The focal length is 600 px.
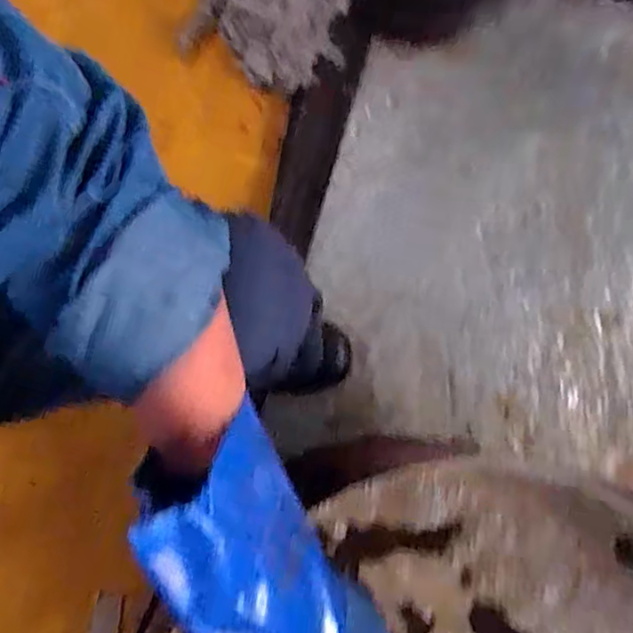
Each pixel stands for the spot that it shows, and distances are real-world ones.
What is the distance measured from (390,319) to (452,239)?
0.15 m

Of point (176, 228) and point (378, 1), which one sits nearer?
point (176, 228)

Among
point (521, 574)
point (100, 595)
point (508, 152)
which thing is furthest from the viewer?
point (508, 152)

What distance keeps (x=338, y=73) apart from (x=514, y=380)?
50.9 cm

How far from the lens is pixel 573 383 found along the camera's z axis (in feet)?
2.96

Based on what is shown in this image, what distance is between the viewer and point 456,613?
0.54 meters

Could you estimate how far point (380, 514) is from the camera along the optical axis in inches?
21.06

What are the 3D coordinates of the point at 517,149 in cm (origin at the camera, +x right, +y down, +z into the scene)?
(27.7, -24.3, 89.9)

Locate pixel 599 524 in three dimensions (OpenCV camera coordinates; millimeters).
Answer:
(220, 163, 554)

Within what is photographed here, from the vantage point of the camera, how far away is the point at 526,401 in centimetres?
88.8

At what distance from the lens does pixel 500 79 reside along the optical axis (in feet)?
3.06

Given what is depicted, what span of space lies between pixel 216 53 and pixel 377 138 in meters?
0.30

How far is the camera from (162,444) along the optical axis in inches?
11.76

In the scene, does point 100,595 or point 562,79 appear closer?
point 100,595

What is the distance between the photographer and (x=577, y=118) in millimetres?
941

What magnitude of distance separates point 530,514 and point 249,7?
74.1 cm

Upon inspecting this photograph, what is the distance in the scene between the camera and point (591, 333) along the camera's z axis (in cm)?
92.1

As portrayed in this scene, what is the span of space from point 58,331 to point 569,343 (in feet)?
2.57

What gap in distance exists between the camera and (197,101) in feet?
3.36

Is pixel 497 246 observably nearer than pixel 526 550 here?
No

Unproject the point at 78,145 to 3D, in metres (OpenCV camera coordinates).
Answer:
(-0.104, -0.075, 0.241)

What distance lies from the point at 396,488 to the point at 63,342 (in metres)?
0.34

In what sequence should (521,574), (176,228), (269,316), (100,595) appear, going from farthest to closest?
(100,595)
(521,574)
(269,316)
(176,228)
